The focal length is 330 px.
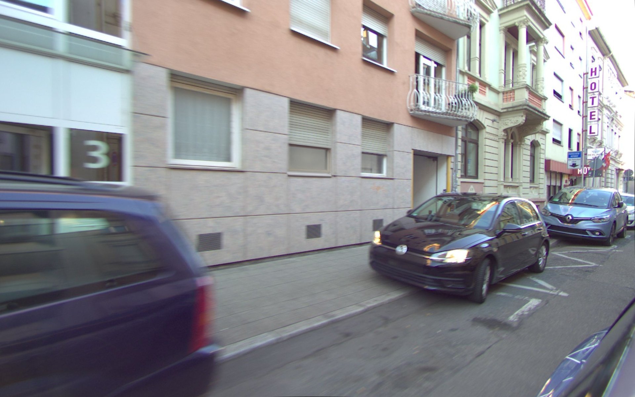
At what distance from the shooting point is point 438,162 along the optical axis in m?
11.1

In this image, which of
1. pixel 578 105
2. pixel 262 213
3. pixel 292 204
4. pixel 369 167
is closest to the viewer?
pixel 262 213

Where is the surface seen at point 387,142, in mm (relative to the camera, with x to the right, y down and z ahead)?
(1990, -1353, 8790)

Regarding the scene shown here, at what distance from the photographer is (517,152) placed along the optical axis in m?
15.0

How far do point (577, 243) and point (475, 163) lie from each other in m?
4.38

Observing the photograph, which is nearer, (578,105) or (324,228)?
(324,228)

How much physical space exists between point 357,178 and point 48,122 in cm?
567

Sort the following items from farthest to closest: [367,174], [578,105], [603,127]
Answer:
[603,127] > [578,105] > [367,174]

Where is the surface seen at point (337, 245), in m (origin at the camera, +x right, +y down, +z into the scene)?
(0.55, 1.08, 7.33)

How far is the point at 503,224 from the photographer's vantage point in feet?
16.2

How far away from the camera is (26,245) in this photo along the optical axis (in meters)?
2.07

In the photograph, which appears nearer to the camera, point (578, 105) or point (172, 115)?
point (172, 115)

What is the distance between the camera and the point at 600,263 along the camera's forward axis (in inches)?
266

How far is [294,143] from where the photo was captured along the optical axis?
677 centimetres

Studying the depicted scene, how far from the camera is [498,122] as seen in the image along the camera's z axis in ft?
43.6

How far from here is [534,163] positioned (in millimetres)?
17589

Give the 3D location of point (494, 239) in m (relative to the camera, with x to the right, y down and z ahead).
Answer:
(2.60, 0.62, 4.71)

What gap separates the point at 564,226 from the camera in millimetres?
9785

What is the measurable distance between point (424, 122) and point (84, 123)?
830 cm

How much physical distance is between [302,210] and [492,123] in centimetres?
1009

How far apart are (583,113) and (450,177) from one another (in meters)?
20.4

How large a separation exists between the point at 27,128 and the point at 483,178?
13.2 metres

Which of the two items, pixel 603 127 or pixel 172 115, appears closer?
pixel 172 115
